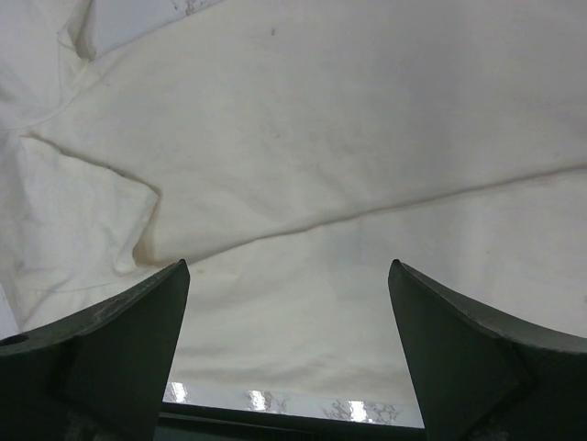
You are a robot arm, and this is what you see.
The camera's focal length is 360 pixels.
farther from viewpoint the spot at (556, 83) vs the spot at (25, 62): The spot at (25, 62).
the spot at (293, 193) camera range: 28.4 centimetres.
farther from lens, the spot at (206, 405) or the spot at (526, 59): The spot at (206, 405).
